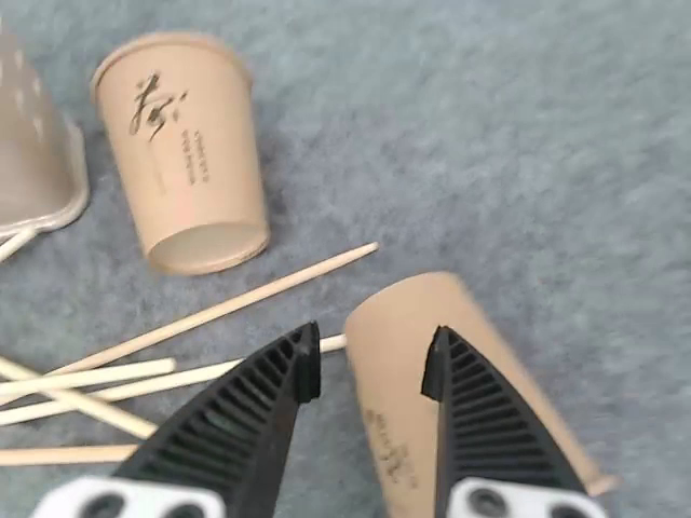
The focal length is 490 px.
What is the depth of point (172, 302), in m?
0.225
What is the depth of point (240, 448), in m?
0.088
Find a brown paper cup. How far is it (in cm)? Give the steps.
Location: (171, 92)
Edges: (154, 35), (229, 266)
Size in the image = sqrt((229 - 154)**2 + (266 - 35)**2) = 243 px
Physical size ~ 10.2 cm
Depth = focal length * physical size / size in the image = 490 * 10.2 / 243 = 20.6 cm
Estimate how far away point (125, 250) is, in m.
0.237
